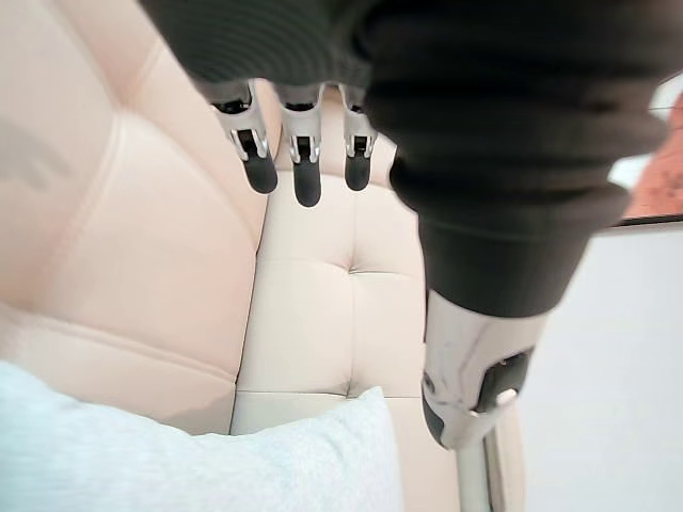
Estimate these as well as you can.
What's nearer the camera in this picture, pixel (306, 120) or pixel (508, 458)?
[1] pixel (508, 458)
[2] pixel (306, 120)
2

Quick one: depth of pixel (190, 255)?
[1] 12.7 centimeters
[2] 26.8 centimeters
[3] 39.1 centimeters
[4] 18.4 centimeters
3

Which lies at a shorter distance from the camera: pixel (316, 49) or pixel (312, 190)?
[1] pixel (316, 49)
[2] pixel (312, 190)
1

